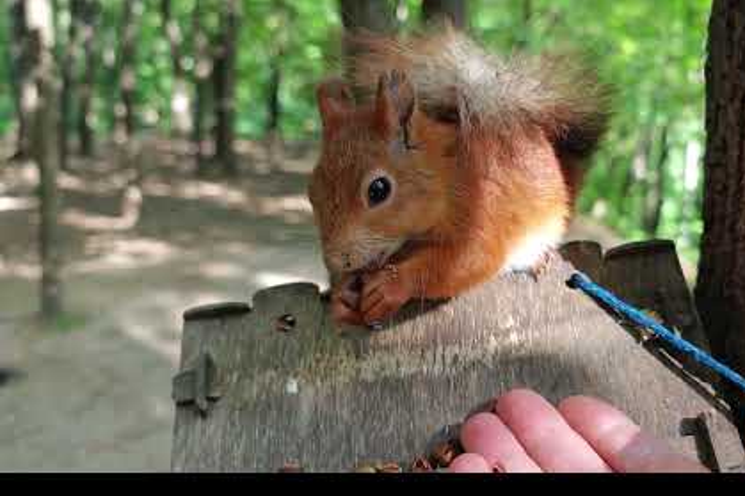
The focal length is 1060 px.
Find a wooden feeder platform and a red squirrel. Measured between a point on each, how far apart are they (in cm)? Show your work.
Wooden feeder platform: pixel (440, 368), depth ≈ 38.1 cm
Red squirrel: pixel (445, 169), depth ≈ 39.2 cm
Gap across the image ≈ 7.3 cm
Depth gap = 39.2 − 38.1 = 1.1 cm
Straight-line distance = √(gap across the image² + depth gap²) = √(7.3² + 1.1²) = 7.4 cm
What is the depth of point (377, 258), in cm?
38.8
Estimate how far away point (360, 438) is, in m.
0.363
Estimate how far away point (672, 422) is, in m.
0.364
